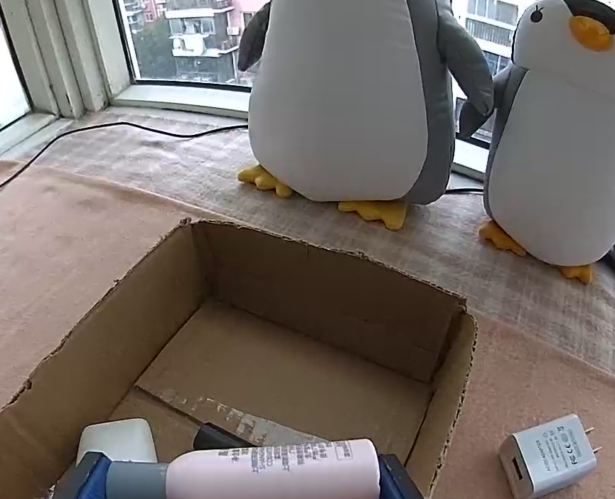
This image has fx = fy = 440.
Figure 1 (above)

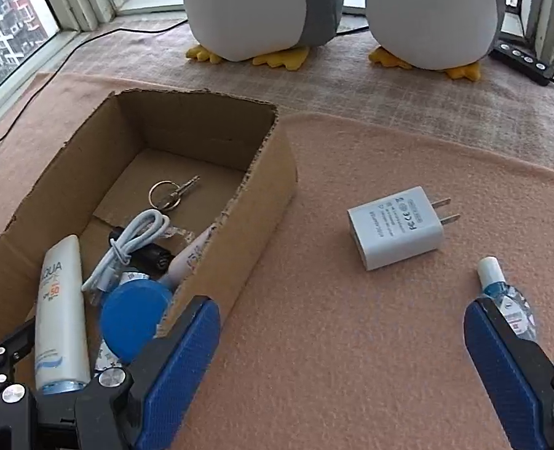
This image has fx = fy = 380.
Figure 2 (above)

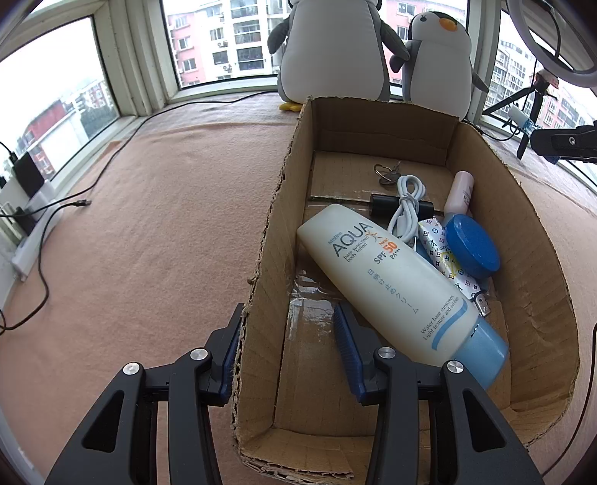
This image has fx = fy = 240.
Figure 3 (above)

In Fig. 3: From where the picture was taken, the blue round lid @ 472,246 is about 116 mm away.
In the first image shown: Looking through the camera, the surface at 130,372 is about 223 mm away.
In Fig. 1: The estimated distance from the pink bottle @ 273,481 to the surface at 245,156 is 379 mm.
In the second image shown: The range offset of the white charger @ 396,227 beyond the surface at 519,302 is 36 mm.
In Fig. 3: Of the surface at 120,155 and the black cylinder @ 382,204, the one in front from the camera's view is the black cylinder @ 382,204.
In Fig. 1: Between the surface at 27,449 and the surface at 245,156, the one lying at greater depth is the surface at 245,156.
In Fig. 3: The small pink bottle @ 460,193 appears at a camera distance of 158 mm.
